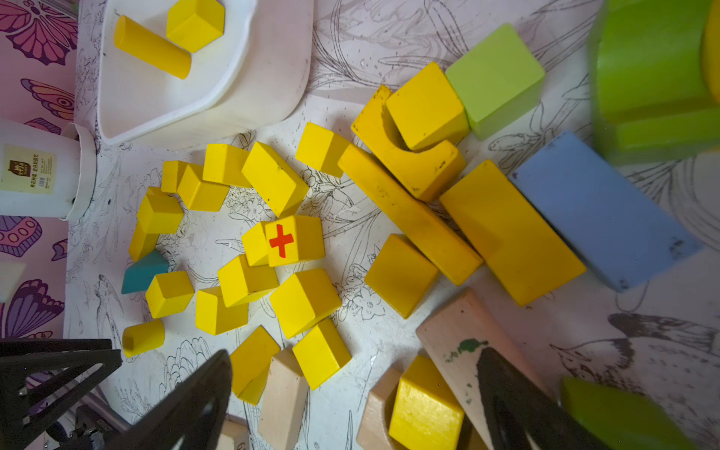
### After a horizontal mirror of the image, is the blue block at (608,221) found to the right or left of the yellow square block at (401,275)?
Left

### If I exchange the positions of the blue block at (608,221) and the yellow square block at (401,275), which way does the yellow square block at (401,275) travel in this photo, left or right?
Right

